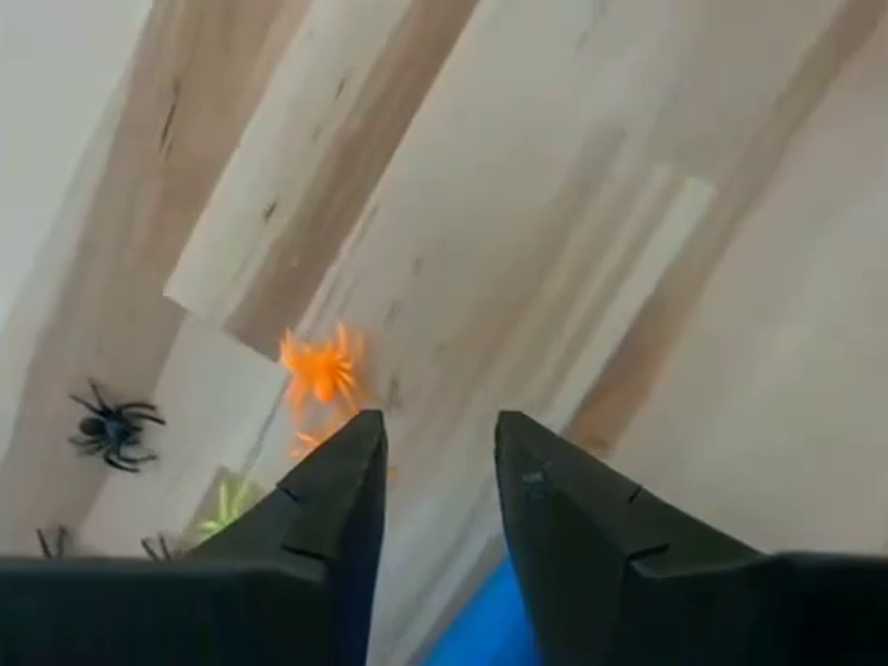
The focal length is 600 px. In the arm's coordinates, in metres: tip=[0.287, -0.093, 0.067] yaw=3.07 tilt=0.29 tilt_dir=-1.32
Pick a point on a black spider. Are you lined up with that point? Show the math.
Black spider: at (113, 426)
Going straight down, the gripper lands at: (449, 380)
Offset right in the image ≈ -0.112 m
Offset up in the image ≈ -0.018 m
Image right, in the arm's axes = (cos(yaw), sin(yaw)) = (cos(3.07), sin(3.07)) = (-0.997, 0.072)
Image up, in the arm's axes = (-sin(yaw), cos(yaw)) = (-0.072, -0.997)
Move = offset right · image right + offset up · image up = -0.112 · (-0.997, 0.072) + (-0.018) · (-0.072, -0.997) = (0.113, 0.010) m
New position = tip + move = (0.287, -0.093) + (0.113, 0.010) = (0.400, -0.083) m
Length of the move = √(0.113² + 0.010²) = 0.113 m
Lined up (within 0.02 m)? 0.113 ≥ 0.02, so no
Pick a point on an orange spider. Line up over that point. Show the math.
Orange spider: at (324, 363)
Going straight down, the gripper lands at: (449, 380)
Offset right in the image ≈ -0.039 m
Offset up in the image ≈ 0.004 m
Image right, in the arm's axes = (cos(yaw), sin(yaw)) = (cos(3.07), sin(3.07)) = (-0.997, 0.072)
Image up, in the arm's axes = (-sin(yaw), cos(yaw)) = (-0.072, -0.997)
Move = offset right · image right + offset up · image up = -0.039 · (-0.997, 0.072) + 0.004 · (-0.072, -0.997) = (0.039, -0.007) m
New position = tip + move = (0.287, -0.093) + (0.039, -0.007) = (0.326, -0.100) m
Length of the move = √(0.039² + (-0.007)²) = 0.040 m
Already lined up (within 0.02 m)? 0.040 ≥ 0.02, so no
